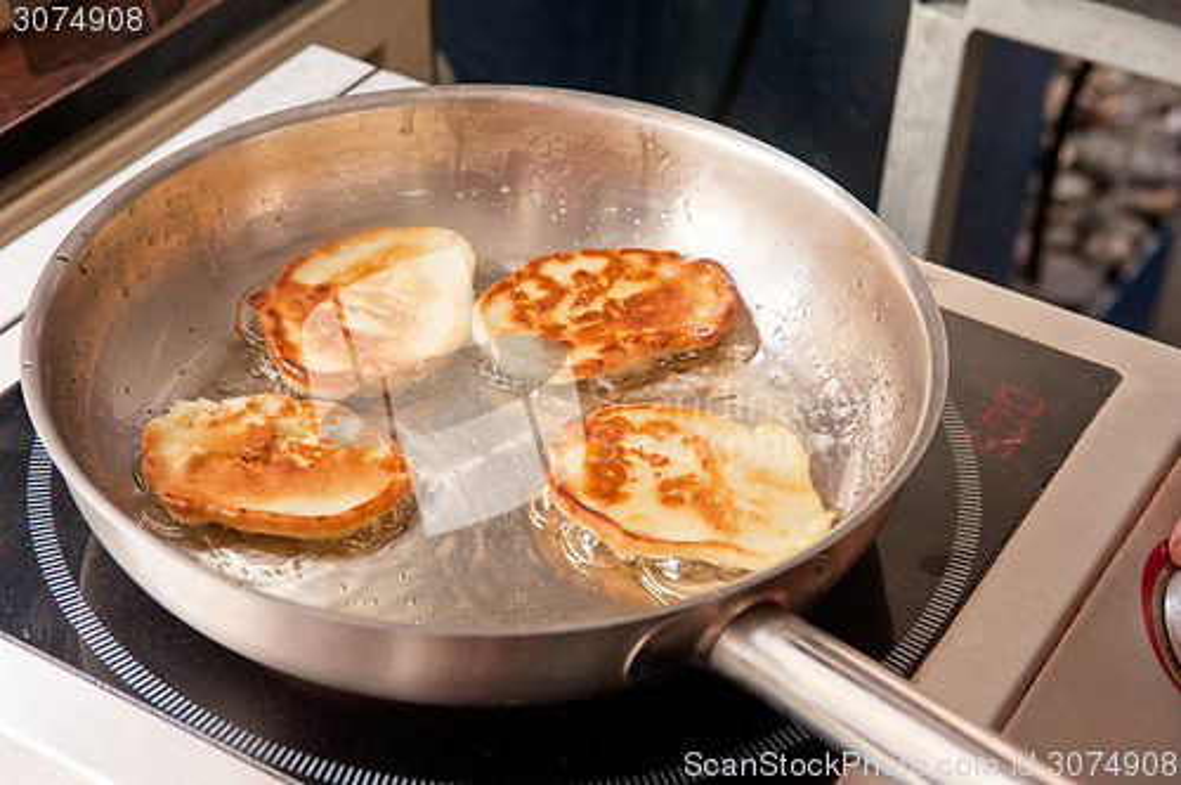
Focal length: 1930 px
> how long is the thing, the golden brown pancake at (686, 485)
Approximately 8.8 cm
